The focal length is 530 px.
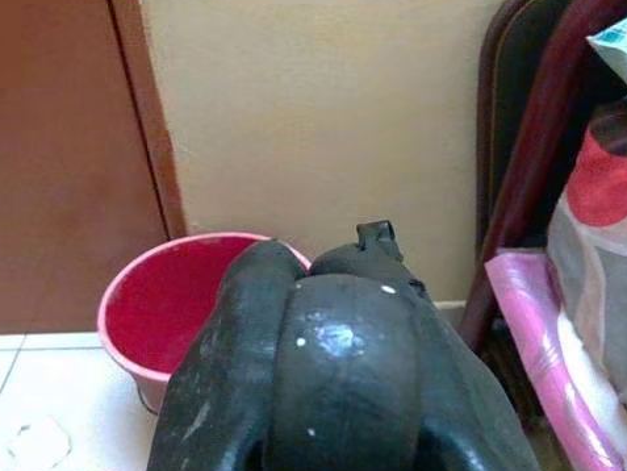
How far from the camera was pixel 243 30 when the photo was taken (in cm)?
64.0

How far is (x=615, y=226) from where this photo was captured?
509mm

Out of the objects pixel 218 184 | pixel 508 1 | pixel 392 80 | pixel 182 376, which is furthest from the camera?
pixel 218 184

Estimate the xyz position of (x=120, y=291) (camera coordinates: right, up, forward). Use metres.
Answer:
(-0.271, -0.078, 0.734)

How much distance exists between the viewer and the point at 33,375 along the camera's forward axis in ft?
2.958

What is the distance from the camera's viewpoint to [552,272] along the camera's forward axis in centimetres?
62.8

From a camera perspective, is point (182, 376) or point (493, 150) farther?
point (493, 150)

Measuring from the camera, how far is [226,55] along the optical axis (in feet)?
2.166

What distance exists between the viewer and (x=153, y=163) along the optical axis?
2.510ft

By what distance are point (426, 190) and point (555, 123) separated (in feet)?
0.761

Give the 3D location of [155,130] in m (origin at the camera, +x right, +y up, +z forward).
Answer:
(-0.220, 0.147, 0.730)

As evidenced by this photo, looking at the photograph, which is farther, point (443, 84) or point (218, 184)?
point (218, 184)

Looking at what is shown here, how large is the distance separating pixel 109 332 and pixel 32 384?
1.061ft

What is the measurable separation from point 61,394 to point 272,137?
569mm

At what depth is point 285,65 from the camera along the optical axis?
0.669m

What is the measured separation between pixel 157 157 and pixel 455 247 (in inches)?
18.87

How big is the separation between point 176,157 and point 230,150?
0.266 ft

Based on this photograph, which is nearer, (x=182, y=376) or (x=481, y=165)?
(x=182, y=376)

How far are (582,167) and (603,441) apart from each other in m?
0.262

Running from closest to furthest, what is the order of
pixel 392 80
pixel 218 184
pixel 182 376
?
1. pixel 182 376
2. pixel 392 80
3. pixel 218 184

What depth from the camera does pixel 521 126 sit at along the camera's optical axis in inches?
24.53

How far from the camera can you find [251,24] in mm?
635

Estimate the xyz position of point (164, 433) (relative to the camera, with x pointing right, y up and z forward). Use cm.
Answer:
(-1.7, -2.3, 6.2)
